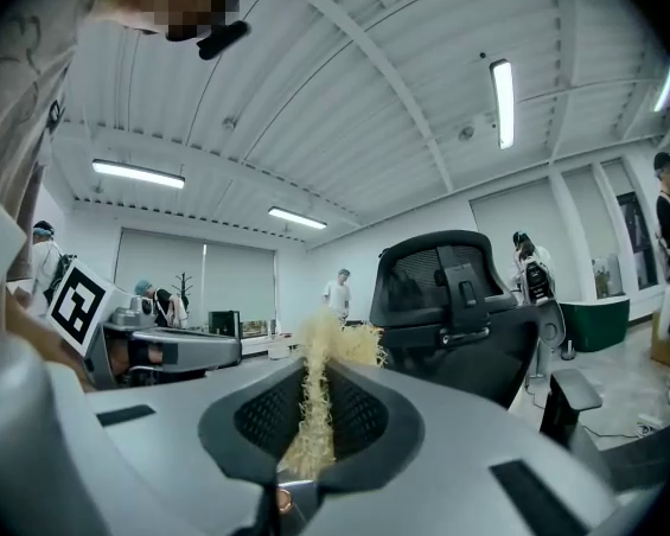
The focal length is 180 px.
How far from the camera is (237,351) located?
0.463 feet

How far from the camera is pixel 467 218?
2634 mm

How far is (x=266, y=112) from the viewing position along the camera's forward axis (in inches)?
52.89

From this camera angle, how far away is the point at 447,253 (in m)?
0.344

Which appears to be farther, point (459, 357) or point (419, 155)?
point (419, 155)

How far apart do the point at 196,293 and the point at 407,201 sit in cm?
450.7

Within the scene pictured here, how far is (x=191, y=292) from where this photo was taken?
2862 mm

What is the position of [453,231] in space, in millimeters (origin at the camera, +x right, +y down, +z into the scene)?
(255, -78, 347)

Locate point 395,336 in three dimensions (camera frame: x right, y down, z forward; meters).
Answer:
(0.119, 0.133, 0.330)

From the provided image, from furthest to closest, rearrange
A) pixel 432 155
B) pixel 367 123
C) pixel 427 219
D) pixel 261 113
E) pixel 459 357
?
pixel 427 219 > pixel 432 155 > pixel 367 123 > pixel 261 113 > pixel 459 357

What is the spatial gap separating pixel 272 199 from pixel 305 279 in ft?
8.006

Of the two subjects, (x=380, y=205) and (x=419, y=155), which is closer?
(x=419, y=155)

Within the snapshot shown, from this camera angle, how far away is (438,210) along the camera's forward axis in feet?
9.764

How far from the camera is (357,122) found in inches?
64.00

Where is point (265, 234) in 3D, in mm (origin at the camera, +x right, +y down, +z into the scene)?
(-1724, -844, 4184)

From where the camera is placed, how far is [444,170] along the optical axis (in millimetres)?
2184

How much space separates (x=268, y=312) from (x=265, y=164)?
3.218 meters

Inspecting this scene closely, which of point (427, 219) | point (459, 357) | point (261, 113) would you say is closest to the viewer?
point (459, 357)

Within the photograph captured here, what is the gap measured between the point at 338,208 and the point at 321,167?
1115 millimetres

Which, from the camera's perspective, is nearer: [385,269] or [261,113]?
[385,269]

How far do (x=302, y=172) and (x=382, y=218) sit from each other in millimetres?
1904

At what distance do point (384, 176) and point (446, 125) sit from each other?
1.139 meters

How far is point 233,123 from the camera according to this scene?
1.349 metres
